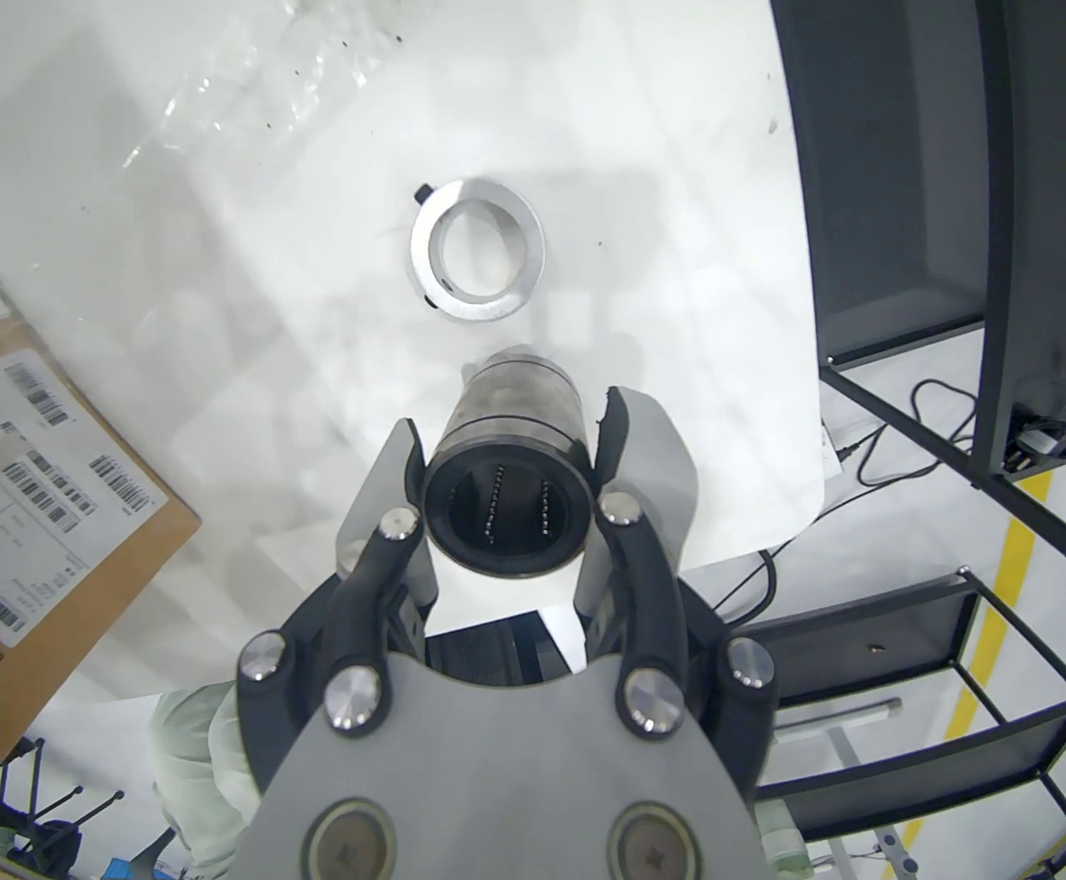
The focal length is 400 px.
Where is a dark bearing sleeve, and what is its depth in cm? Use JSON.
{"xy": [511, 500], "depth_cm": 11.5}
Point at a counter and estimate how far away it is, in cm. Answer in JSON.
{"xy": [251, 250], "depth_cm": 16.1}
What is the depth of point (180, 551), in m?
0.249
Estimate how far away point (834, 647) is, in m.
1.060
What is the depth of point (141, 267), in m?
0.165
